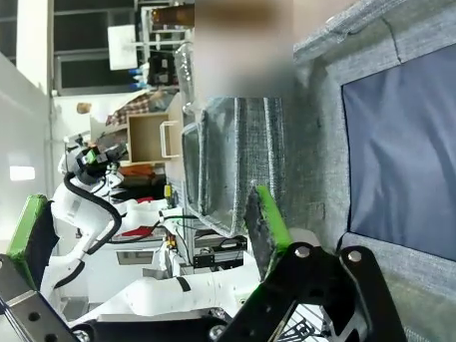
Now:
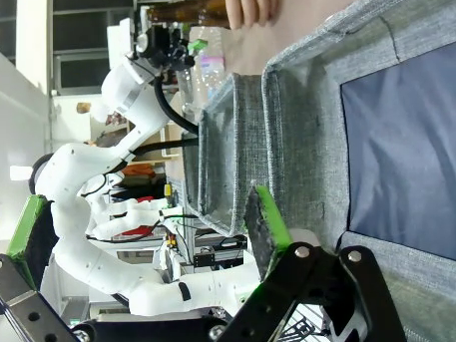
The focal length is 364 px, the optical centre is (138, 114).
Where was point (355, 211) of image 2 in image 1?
[356, 212]
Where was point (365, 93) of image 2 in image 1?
[367, 94]
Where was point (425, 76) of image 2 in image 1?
[426, 77]
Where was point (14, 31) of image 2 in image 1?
[15, 31]
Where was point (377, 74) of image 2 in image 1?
[378, 75]
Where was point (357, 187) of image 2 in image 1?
[358, 189]
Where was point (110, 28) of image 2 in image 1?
[110, 29]
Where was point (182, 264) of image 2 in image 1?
[181, 265]
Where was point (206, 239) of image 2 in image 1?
[205, 240]
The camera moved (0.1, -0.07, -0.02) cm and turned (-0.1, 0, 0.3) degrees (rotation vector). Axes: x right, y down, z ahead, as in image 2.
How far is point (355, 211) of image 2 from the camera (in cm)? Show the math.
Match in image 1: (356, 212)
Lens distortion: too large to triangulate
Depth ~ 32.5 cm
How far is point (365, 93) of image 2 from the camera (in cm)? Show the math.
Match in image 1: (367, 94)
Lens distortion: too large to triangulate
Depth ~ 30.6 cm
